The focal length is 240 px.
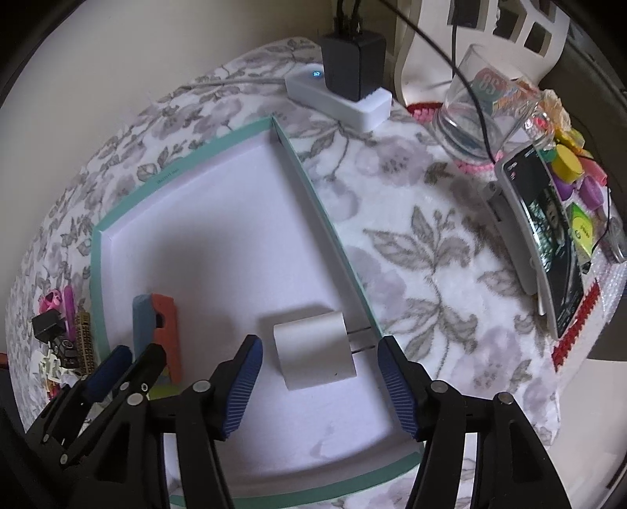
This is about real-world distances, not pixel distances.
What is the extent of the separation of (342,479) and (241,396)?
11.7 cm

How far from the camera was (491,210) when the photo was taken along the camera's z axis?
171 mm

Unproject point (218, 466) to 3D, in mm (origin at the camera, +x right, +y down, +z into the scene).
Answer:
(-26, 51, 45)

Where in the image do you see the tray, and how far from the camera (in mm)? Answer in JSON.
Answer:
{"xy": [325, 211], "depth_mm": 147}

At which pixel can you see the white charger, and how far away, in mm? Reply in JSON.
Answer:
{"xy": [313, 354], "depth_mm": 131}

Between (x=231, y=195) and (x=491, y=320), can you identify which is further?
(x=231, y=195)

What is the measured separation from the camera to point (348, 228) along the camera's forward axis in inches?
6.96

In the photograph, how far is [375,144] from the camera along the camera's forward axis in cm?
19.3

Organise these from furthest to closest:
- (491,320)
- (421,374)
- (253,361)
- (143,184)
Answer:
1. (143,184)
2. (491,320)
3. (253,361)
4. (421,374)

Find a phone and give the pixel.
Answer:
(549, 243)

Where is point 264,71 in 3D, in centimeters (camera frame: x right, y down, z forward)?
(-7.5, -29.0, 24.5)

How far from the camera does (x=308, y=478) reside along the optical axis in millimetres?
134

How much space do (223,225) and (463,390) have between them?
230 millimetres

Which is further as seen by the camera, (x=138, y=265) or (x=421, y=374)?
(x=138, y=265)

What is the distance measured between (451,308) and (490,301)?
0.124 ft

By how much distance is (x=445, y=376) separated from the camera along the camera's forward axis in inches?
5.72

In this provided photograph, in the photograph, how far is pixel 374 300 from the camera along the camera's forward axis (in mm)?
163

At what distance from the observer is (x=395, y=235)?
0.564 feet

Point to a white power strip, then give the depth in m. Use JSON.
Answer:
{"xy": [336, 100], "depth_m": 0.181}

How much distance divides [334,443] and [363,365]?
0.062 meters

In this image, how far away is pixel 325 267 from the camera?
170 mm
